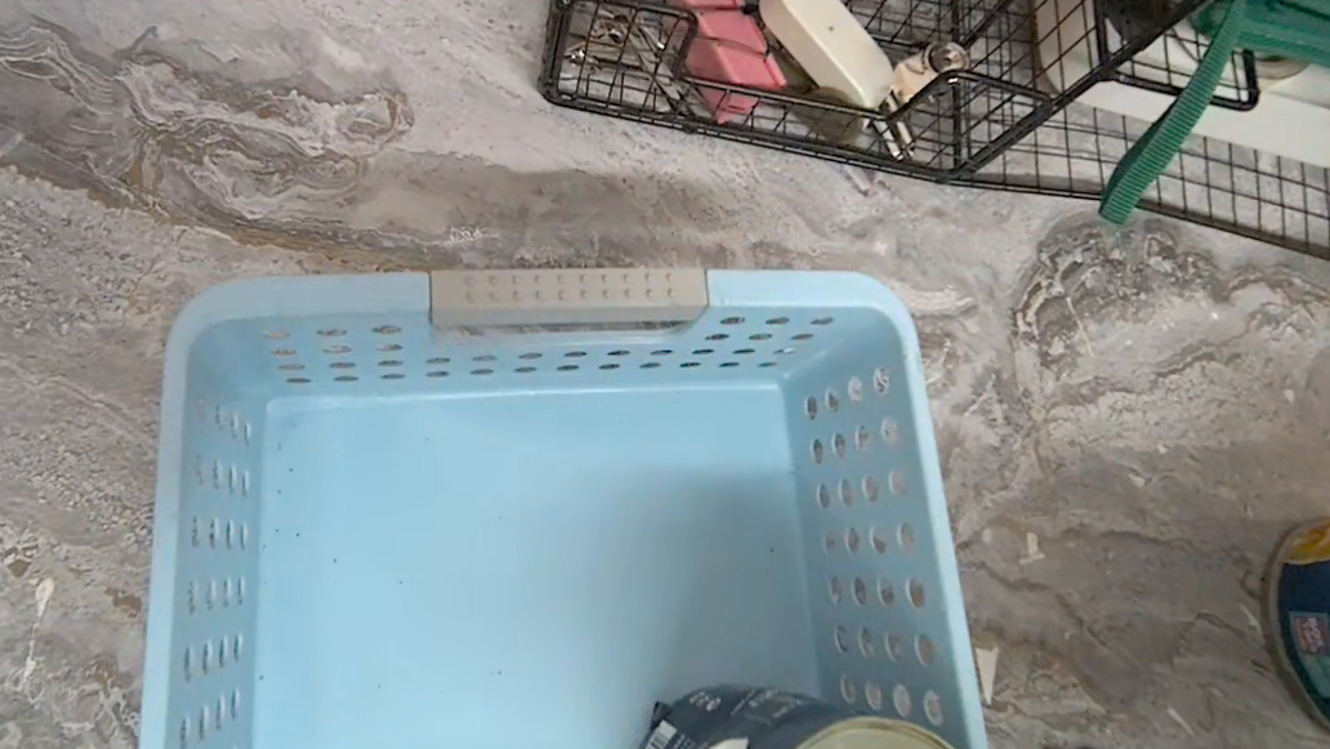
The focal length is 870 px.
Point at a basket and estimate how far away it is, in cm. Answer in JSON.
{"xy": [532, 498], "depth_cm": 30.4}
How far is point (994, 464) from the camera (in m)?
0.345
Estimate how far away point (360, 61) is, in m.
0.336
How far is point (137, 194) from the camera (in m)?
0.305
